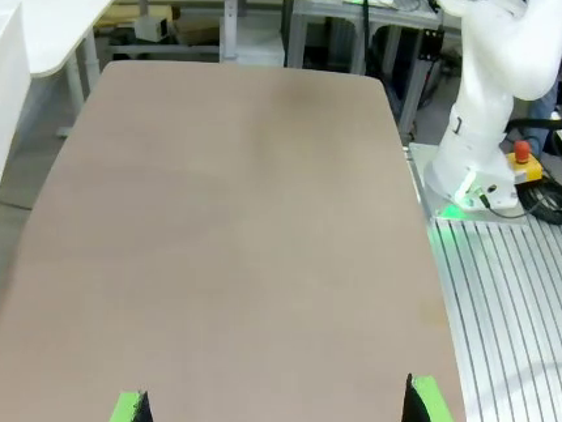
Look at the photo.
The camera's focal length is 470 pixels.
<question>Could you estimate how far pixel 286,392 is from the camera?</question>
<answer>Around 53.9 centimetres</answer>
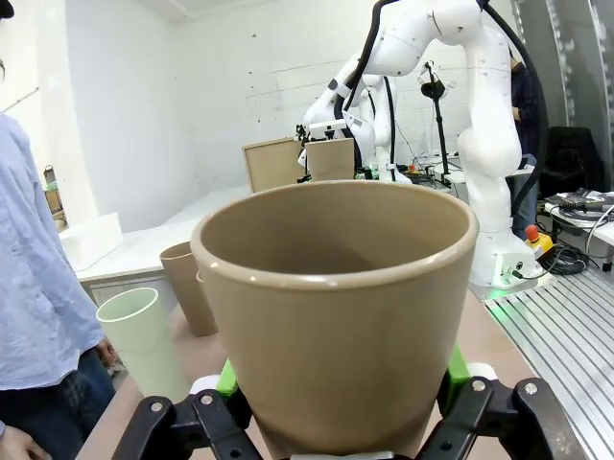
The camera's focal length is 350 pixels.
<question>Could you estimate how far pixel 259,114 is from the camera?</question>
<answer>Around 266.0 centimetres</answer>
